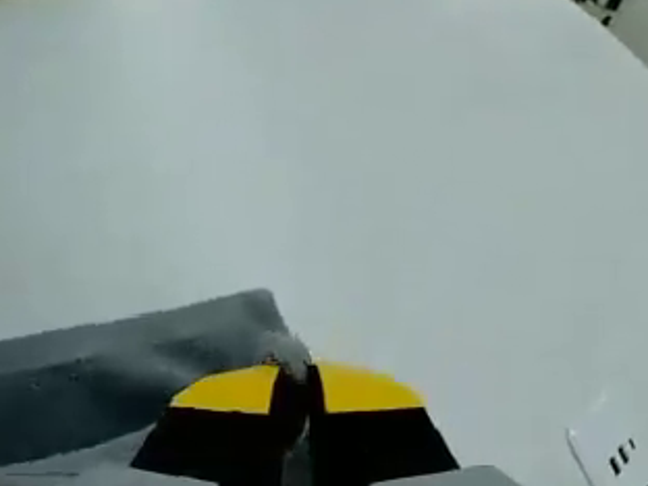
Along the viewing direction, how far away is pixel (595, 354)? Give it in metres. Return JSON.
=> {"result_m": 0.223}
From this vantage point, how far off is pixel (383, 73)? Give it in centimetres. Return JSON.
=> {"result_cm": 31.2}
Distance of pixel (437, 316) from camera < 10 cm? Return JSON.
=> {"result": false}
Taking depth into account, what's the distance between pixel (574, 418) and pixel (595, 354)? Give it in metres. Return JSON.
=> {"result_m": 0.046}
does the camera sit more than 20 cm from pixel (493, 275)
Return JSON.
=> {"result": true}
